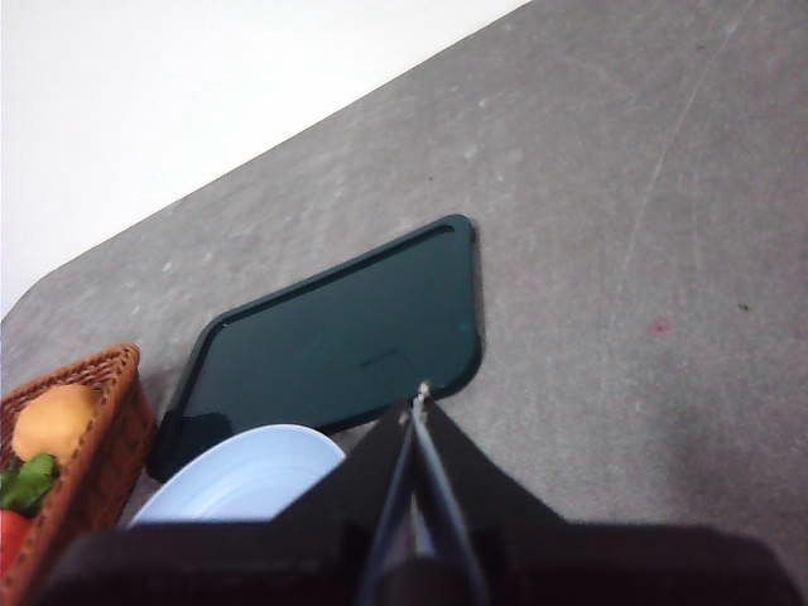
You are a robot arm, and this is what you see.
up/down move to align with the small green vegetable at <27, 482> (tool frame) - 191 mm down
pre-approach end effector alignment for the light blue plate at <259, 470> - 95 mm left; 151 mm down
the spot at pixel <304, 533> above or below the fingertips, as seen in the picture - below
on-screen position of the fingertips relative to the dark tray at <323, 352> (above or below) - below
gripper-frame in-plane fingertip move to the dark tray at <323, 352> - 64 mm left; 107 mm down
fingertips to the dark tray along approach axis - 256 mm
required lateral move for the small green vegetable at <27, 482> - left
